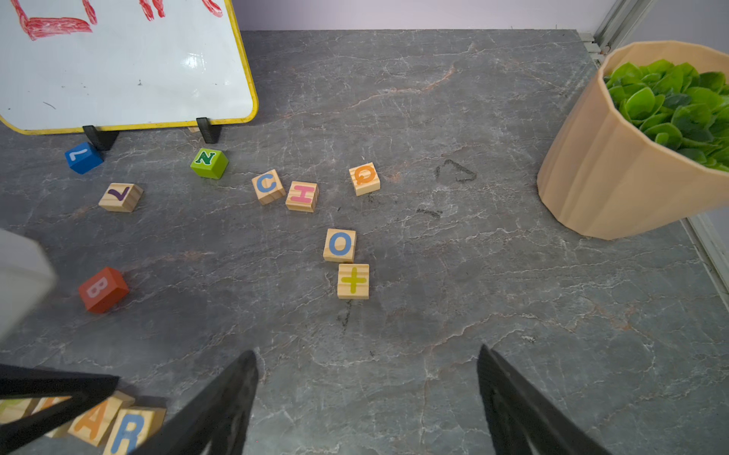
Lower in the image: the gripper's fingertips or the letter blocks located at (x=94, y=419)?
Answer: the letter blocks located at (x=94, y=419)
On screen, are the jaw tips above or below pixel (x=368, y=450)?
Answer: above
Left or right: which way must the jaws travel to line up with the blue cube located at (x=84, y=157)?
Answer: left
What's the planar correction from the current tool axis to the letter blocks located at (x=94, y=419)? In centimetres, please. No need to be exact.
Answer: 22 cm to the left, then 13 cm down
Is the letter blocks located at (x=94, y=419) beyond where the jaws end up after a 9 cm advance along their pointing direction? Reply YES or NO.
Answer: NO
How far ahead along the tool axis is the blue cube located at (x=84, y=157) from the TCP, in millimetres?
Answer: 259 mm
